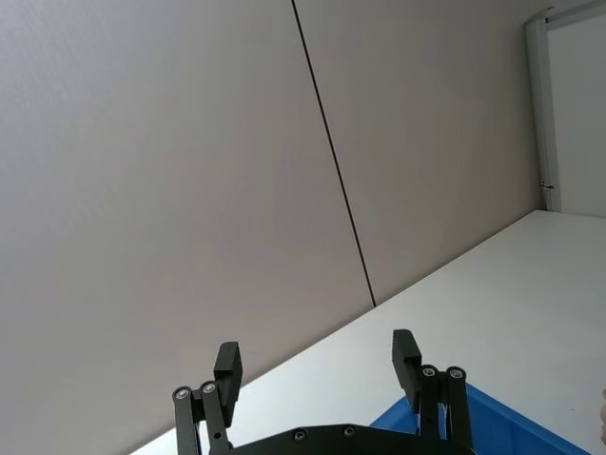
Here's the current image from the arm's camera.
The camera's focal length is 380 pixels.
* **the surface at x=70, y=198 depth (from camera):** 39.8 cm
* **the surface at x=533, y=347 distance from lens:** 43.4 cm
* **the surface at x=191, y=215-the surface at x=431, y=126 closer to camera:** The surface at x=191, y=215
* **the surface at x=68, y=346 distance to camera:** 41.6 cm
